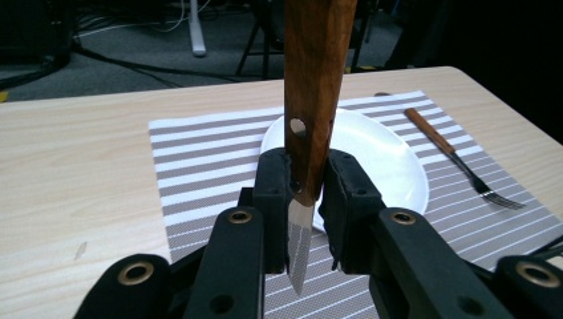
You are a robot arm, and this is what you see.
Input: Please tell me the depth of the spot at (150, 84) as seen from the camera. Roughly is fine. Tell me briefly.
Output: 141 cm, roughly.
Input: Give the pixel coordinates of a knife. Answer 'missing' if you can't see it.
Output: (312, 100)
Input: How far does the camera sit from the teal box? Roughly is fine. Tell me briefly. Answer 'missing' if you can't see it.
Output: missing
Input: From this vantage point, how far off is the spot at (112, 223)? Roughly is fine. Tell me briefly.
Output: Approximately 27 cm.
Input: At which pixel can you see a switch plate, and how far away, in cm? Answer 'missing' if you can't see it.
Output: missing
